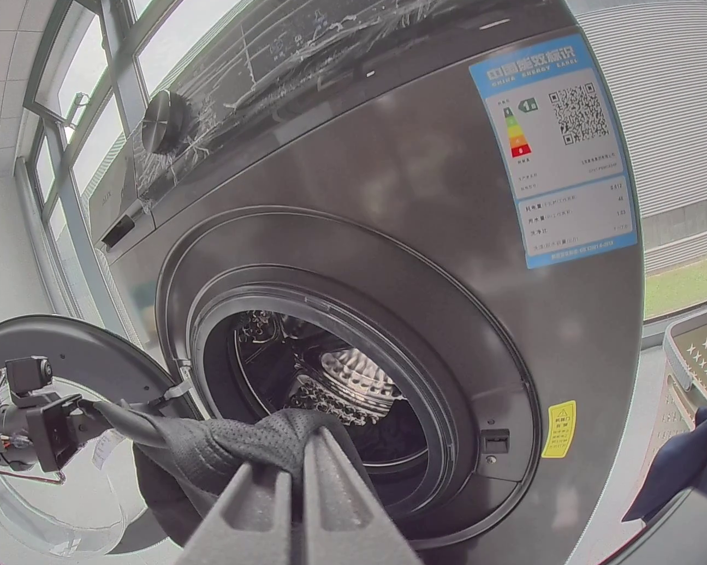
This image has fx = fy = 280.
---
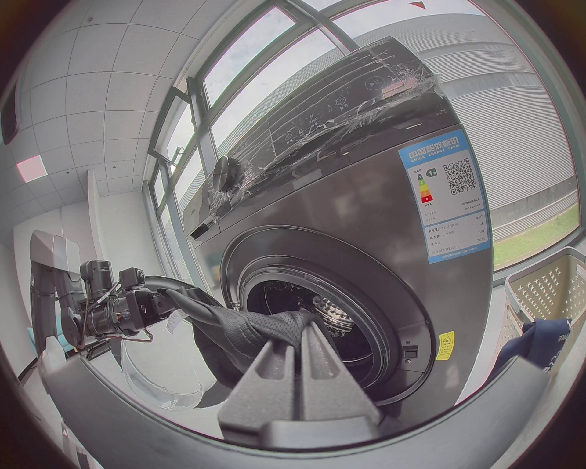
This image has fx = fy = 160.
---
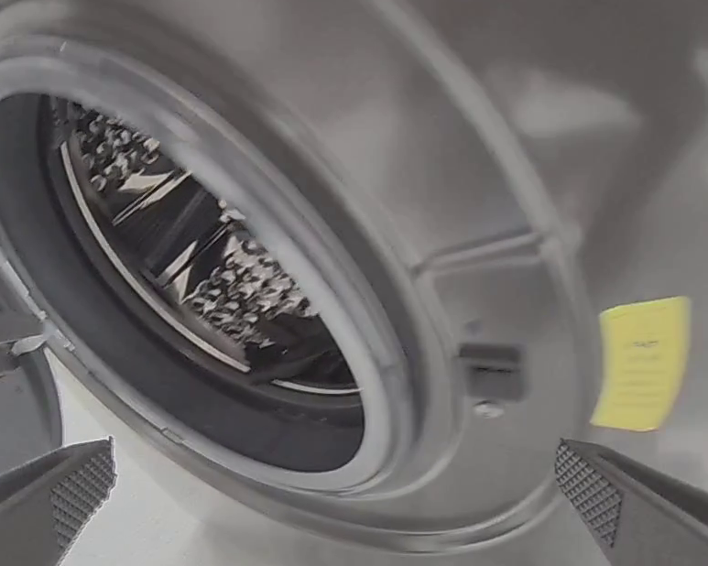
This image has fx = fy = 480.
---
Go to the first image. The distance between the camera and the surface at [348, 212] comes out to 7.0 inches.
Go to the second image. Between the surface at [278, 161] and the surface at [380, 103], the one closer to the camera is the surface at [380, 103].
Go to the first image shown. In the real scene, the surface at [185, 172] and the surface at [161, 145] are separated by 1.3 inches, point to point.
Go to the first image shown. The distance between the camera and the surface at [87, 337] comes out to 10.6 inches.
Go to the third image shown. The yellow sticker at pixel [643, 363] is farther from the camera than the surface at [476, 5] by 1.6 inches.
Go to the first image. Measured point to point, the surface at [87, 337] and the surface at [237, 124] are 13.7 inches apart.
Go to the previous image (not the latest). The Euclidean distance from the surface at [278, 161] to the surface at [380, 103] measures 4.8 inches.
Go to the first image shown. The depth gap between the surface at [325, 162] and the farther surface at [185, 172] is 1.6 inches.
